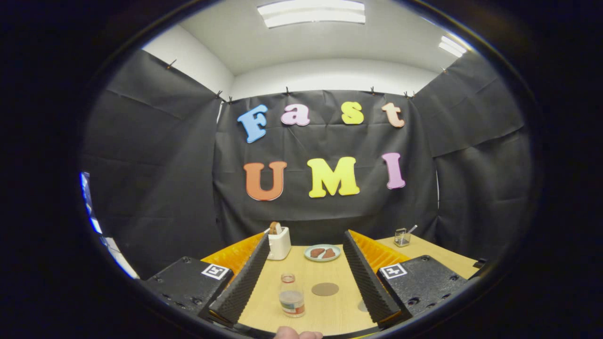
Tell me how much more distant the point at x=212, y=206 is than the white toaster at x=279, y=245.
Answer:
315 mm
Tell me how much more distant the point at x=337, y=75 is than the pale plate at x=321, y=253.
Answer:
860 mm
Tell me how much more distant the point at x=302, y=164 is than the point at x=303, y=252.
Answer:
384 mm
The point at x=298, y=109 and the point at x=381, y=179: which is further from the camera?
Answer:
The point at x=298, y=109
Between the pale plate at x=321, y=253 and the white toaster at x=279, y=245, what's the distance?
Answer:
211 mm
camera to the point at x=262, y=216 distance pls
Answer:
985 mm
